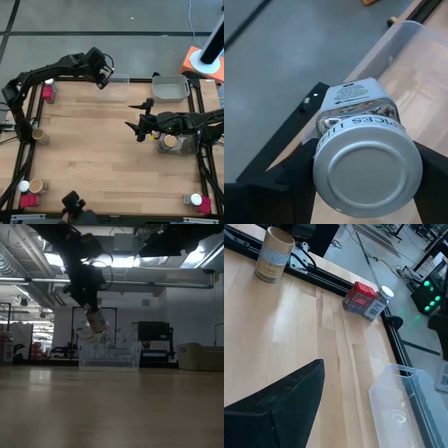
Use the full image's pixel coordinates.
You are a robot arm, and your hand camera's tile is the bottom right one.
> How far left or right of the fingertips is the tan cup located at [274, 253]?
8.2 inches left
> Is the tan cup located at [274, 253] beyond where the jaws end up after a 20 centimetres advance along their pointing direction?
yes
